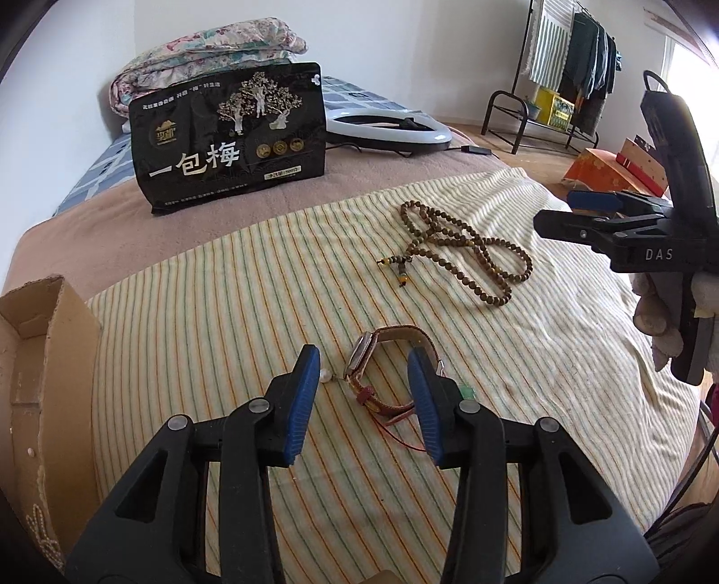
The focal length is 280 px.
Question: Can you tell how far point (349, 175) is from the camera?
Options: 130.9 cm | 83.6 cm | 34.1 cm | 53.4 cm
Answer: 34.1 cm

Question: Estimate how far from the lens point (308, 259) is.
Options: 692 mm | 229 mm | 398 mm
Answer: 229 mm

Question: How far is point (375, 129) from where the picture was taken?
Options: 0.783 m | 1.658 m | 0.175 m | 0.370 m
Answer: 0.370 m

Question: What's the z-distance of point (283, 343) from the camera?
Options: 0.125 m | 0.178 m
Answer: 0.178 m

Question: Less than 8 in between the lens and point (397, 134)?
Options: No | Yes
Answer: No

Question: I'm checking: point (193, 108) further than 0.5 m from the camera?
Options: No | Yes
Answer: No

